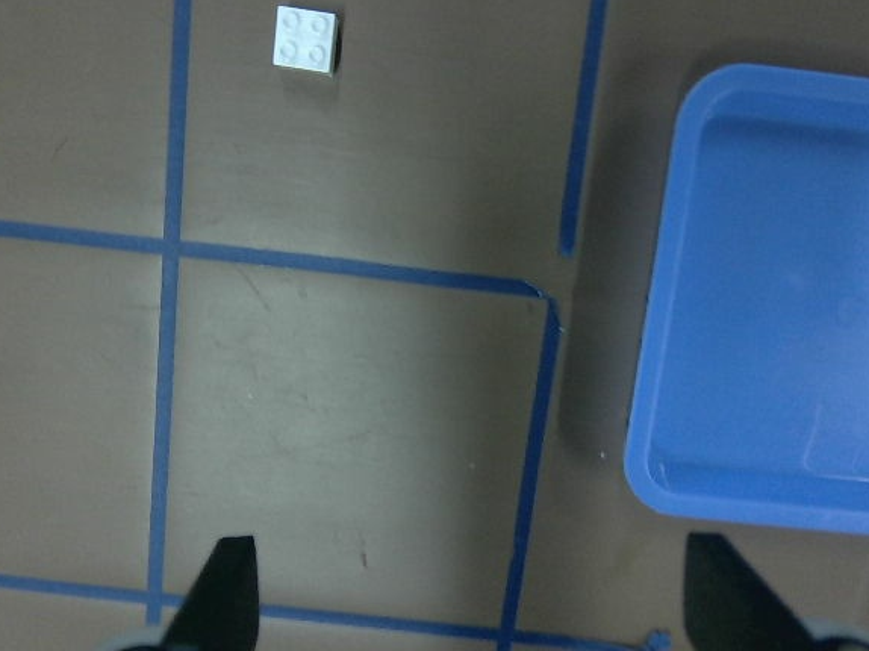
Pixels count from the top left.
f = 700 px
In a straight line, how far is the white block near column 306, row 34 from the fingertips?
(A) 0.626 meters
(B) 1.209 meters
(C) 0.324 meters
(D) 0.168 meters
C
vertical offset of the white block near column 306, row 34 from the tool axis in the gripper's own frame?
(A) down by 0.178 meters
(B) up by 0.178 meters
B
